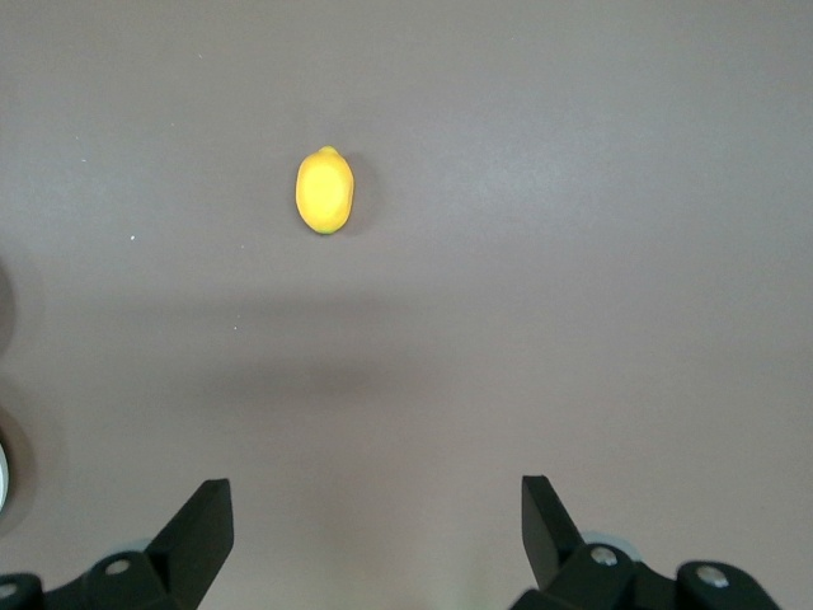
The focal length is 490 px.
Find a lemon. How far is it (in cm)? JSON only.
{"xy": [325, 177], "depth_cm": 49.9}
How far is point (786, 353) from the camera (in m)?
0.57
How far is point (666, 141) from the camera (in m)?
0.54
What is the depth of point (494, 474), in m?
0.60
